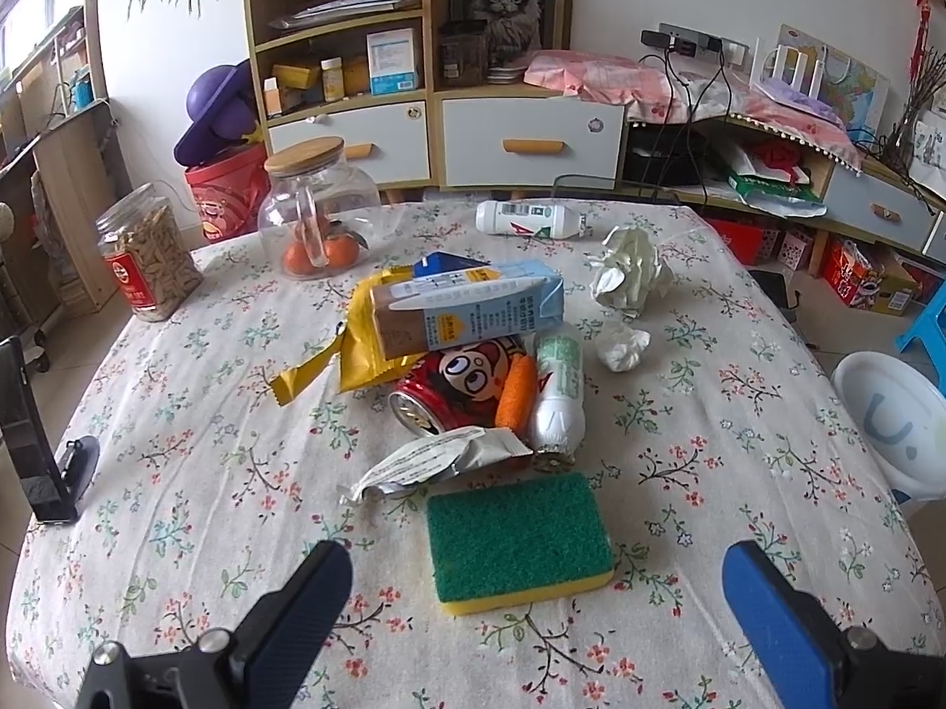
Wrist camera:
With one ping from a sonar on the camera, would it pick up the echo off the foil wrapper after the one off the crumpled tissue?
no
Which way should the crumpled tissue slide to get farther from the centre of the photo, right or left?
right
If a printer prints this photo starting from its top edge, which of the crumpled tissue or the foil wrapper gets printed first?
the crumpled tissue
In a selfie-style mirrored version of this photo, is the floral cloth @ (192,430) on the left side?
no
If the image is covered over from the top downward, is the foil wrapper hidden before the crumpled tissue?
no
